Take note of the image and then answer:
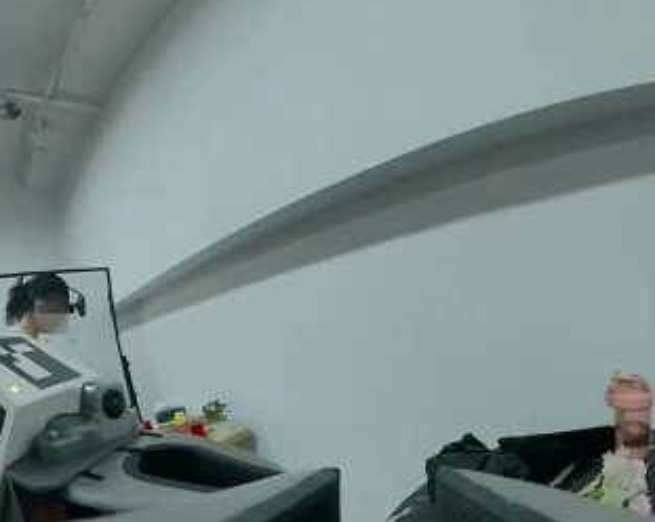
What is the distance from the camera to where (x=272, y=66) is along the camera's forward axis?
1.060m

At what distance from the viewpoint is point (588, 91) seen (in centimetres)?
49.2

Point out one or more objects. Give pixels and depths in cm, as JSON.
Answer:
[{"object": "pink cup", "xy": [626, 411], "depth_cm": 39.9}]

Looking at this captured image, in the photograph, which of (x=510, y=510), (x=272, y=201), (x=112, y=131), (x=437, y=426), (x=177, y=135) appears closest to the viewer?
(x=510, y=510)

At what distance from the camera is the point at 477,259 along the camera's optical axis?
766 millimetres

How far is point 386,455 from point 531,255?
2.480ft

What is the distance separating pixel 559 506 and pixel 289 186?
38.40 inches

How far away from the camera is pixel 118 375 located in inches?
71.36

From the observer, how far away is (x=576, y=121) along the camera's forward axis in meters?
0.597

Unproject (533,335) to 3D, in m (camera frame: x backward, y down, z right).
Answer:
(-0.661, 0.172, 0.503)

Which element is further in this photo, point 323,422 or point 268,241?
point 268,241

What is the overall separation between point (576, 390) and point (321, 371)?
79.4cm

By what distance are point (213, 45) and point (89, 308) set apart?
161.5 centimetres

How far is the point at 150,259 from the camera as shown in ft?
5.160

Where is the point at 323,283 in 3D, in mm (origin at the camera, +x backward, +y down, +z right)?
(-1070, 73, -15)

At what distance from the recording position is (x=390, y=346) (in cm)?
90.5

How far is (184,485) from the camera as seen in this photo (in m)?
0.122

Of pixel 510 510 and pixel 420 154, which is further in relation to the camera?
pixel 420 154
